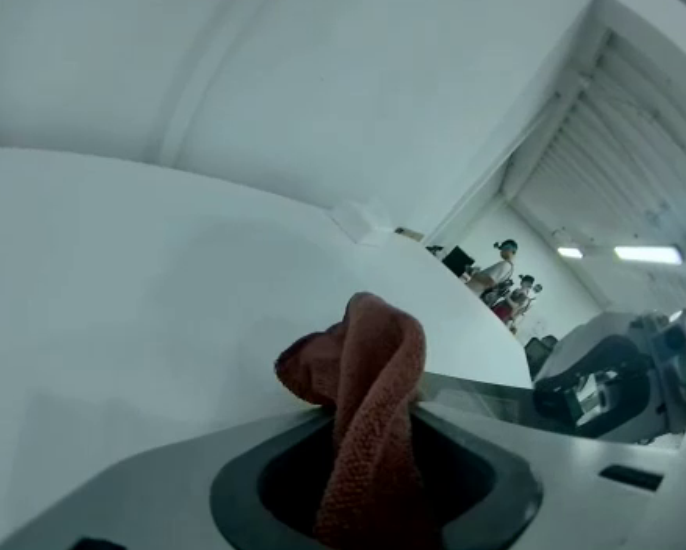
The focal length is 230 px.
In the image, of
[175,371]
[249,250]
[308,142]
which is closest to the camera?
[175,371]

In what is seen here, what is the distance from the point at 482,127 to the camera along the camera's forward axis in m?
0.901

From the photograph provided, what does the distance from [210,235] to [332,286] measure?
14.5 cm

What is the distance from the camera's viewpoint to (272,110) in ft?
1.126

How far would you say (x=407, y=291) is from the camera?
0.409 m

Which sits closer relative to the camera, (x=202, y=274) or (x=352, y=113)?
(x=202, y=274)

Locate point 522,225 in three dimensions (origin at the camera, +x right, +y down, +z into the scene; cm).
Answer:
(355.7, -104.9, 391.5)

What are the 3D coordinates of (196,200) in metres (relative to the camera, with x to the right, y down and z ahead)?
(-0.170, -0.087, 0.248)

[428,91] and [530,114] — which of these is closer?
[428,91]

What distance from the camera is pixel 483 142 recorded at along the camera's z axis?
1083mm

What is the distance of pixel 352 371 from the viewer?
3.85 inches

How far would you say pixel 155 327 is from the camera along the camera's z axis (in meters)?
0.125

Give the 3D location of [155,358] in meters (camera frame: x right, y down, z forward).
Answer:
(-0.108, 0.045, 0.112)

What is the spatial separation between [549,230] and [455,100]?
4.916 m

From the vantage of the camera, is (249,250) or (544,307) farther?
(544,307)

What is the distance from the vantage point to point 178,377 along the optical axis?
0.371 feet

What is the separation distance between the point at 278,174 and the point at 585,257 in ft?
16.996

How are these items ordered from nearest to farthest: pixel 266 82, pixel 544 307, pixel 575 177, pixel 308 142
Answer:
1. pixel 266 82
2. pixel 308 142
3. pixel 575 177
4. pixel 544 307

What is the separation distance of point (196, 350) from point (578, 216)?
4.602 metres

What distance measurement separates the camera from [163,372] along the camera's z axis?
109 mm

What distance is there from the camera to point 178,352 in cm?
12.4

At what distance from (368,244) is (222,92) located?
35.5 centimetres
